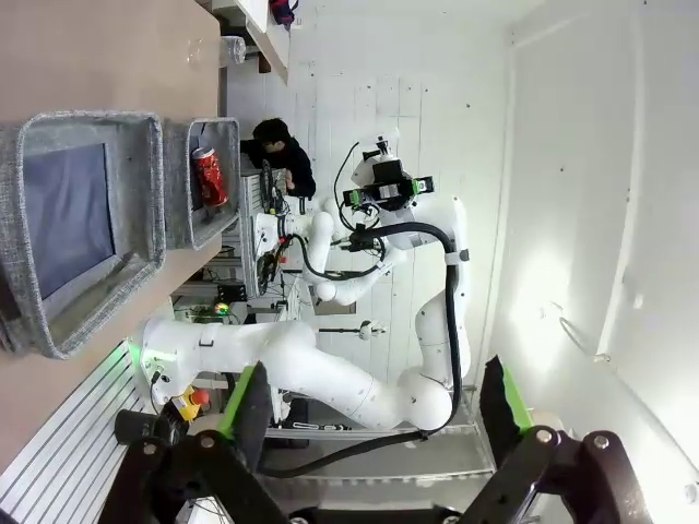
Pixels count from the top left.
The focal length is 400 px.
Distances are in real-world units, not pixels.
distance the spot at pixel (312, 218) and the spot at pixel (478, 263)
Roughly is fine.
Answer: 2.2 metres.
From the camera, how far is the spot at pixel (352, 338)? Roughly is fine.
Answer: 3.9 metres.
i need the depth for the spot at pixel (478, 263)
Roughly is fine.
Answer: 3.7 metres.
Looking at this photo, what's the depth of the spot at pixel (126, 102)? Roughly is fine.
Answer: 0.5 metres.
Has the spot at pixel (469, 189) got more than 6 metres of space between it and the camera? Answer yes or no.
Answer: No.
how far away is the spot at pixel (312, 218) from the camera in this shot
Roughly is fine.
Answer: 1.9 metres.
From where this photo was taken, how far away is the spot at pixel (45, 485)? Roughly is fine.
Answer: 0.4 metres.
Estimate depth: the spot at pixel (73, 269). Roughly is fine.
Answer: 0.4 metres.
